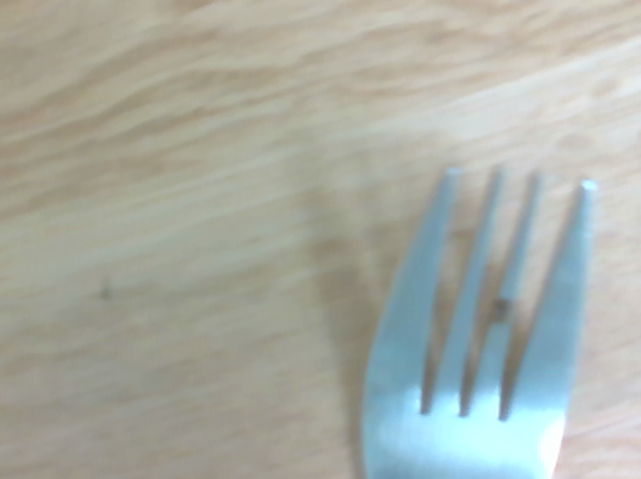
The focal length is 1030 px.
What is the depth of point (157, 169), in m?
0.146
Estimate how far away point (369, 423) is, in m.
0.144
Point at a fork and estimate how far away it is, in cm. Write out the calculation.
Location: (459, 473)
Edge pixels: (364, 401), (561, 435)
Size in the image = √((561 - 364)² + (435 - 401)²) = 200 px
Actual size ≈ 2.8 cm
Distance from the camera = focal length · actual size / size in the image = 1030 · 2.8 / 200 = 14.4 cm
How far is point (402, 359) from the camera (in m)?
0.144
